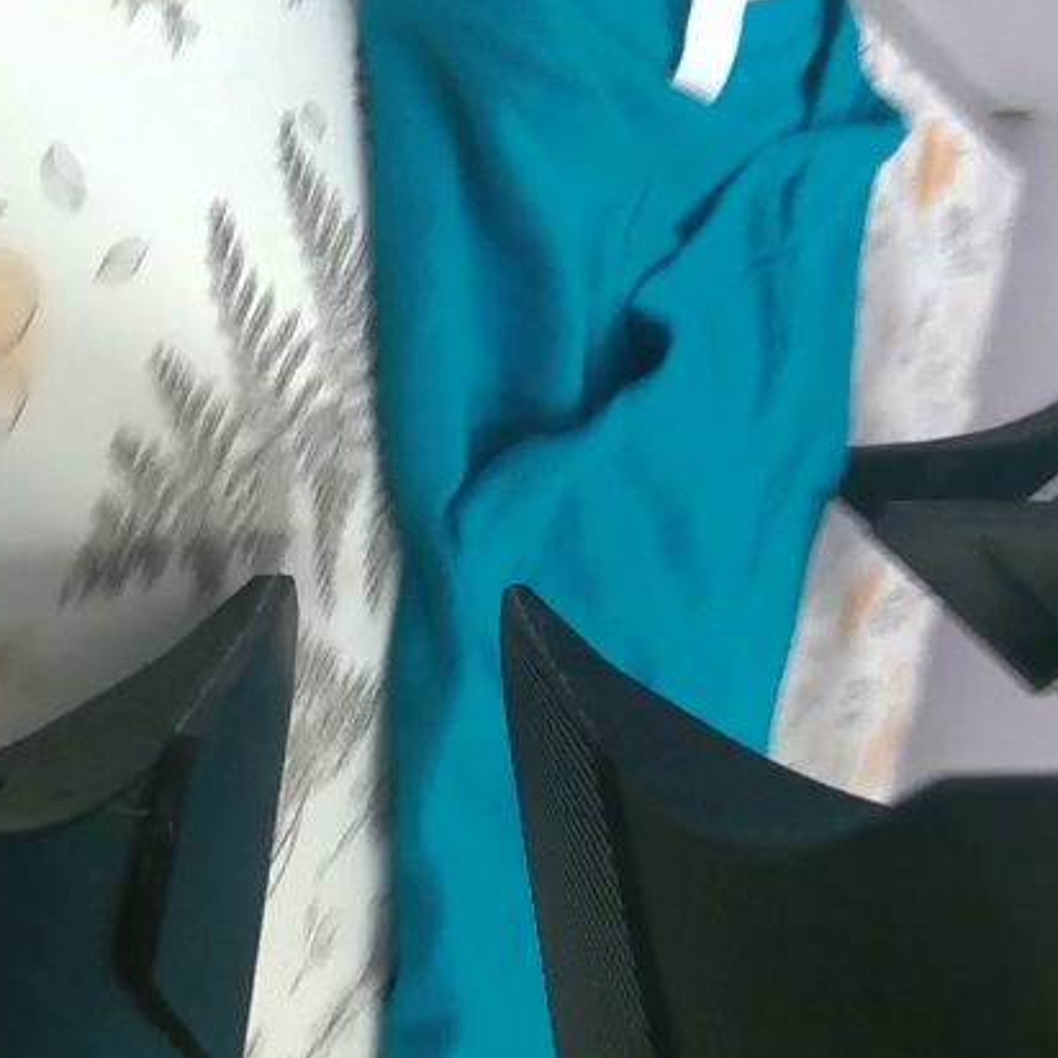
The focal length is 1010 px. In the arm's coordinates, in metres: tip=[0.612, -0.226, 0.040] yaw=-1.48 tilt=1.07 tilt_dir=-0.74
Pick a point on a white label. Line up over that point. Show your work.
White label: at (717, 3)
Where the gripper would land: (298, 579)
Error right in the image ≈ 0.132 m
Error up in the image ≈ 0.105 m
Image right, in the arm's axes = (cos(yaw), sin(yaw)) = (cos(-1.48), sin(-1.48)) = (0.091, -0.996)
Image up, in the arm's axes = (-sin(yaw), cos(yaw)) = (0.996, 0.091)
Move = error right × image right + error up × image up = 0.132 × (0.091, -0.996) + 0.105 × (0.996, 0.091) = (0.117, -0.122) m
New position = tip + move = (0.612, -0.226) + (0.117, -0.122) = (0.729, -0.348) m
Distance to move = √(0.117² + (-0.122)²) = 0.169 m
Already lined up (within 0.02 m)? 0.169 ≥ 0.02, so no
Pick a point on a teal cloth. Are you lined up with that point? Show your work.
Teal cloth: at (620, 255)
Where the gripper would land: (298, 579)
Error right in the image ≈ 0.085 m
Error up in the image ≈ 0.049 m
Image right, in the arm's axes = (cos(yaw), sin(yaw)) = (cos(-1.48), sin(-1.48)) = (0.091, -0.996)
Image up, in the arm's axes = (-sin(yaw), cos(yaw)) = (0.996, 0.091)
Move = error right × image right + error up × image up = 0.085 × (0.091, -0.996) + 0.049 × (0.996, 0.091) = (0.057, -0.080) m
New position = tip + move = (0.612, -0.226) + (0.057, -0.080) = (0.669, -0.306) m
Distance to move = √(0.057² + (-0.080)²) = 0.098 m
Lined up (within 0.02 m)? 0.098 ≥ 0.02, so no
